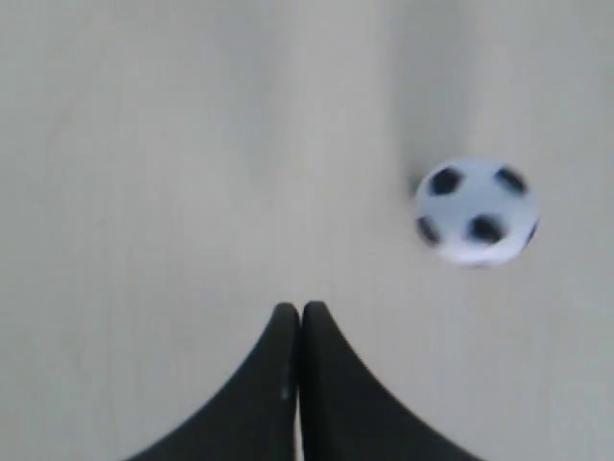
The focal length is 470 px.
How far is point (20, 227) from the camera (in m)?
0.12
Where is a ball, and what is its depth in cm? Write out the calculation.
Position in the image: (478, 211)
Opposite edges: (477, 158), (477, 265)
Size in pixels = 265 - 158 = 107 px
Physical size ≈ 3.8 cm
Depth = focal length × physical size / size in pixels = 470 × 3.8 / 107 = 16.7 cm
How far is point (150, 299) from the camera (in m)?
0.13
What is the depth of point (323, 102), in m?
0.14
